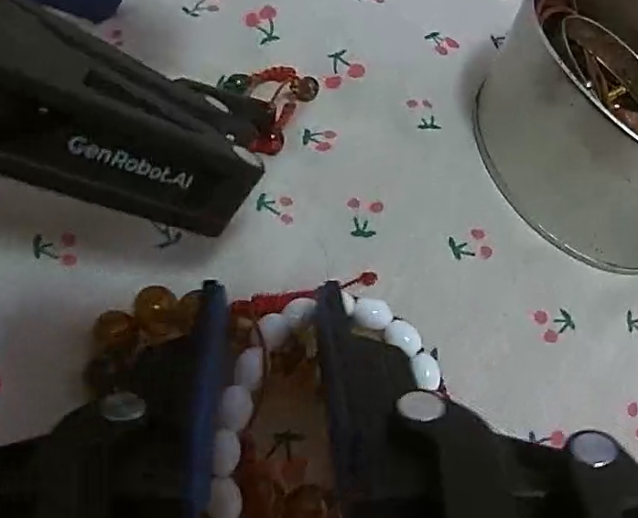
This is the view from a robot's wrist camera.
Identify the one closer to the camera: point (627, 262) or the round metal tin at (618, 135). Use a full sentence.
Answer:
Of point (627, 262) and the round metal tin at (618, 135), the shallower in depth is the round metal tin at (618, 135).
Identify the one closer to the camera: point (292, 410) or point (426, 260). Use a full sentence.
Answer:
Of point (292, 410) and point (426, 260), the shallower in depth is point (292, 410).
Identify the one closer to the camera: point (174, 207) or point (131, 302). Use a full sentence.
Answer:
Of point (174, 207) and point (131, 302), the shallower in depth is point (174, 207).
depth from camera for point (132, 459)
Use a full sentence.
Answer:
In this image, the depth of point (132, 459) is roughly 73 mm.
Range to point (406, 411)? Use a full sentence.
Answer:
Point (406, 411) is at a depth of 82 mm.
Measure the round metal tin at (618, 135) to point (426, 260), straight line. Use a full sentence.
Answer:
The estimated distance from point (426, 260) to the round metal tin at (618, 135) is 62 mm.
Find the distance between point (132, 459) and point (131, 302). Use a full sentence.
Answer:
From point (132, 459) to point (131, 302) it is 74 mm.
